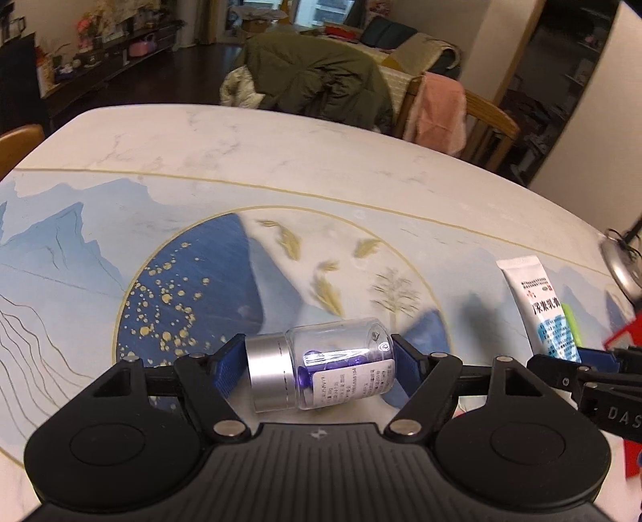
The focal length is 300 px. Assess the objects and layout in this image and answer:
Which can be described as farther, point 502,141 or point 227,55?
point 227,55

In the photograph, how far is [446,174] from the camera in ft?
1.311

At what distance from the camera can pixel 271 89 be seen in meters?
0.927

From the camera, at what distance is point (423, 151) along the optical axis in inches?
16.97

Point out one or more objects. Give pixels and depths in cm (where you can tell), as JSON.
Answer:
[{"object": "clear pill bottle", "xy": [321, 367]}, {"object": "painted table", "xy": [281, 160], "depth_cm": 32.8}]

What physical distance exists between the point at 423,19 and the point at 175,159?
2986mm

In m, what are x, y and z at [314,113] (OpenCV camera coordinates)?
(-0.014, -0.575, 1.022)

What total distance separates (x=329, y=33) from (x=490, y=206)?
131.11 inches

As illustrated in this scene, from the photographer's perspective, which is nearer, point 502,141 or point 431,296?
point 431,296

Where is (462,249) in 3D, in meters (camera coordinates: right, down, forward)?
(0.155, -0.019, 0.298)

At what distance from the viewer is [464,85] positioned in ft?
5.064

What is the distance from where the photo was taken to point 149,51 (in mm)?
2429

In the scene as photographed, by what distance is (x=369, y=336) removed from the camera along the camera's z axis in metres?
0.132

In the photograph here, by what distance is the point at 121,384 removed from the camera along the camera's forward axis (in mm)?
78

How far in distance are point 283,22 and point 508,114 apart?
3196 millimetres

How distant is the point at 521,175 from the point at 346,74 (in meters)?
2.712

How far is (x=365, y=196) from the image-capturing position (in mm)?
316

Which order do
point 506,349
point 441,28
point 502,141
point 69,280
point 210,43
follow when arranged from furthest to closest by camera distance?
point 210,43, point 441,28, point 502,141, point 506,349, point 69,280
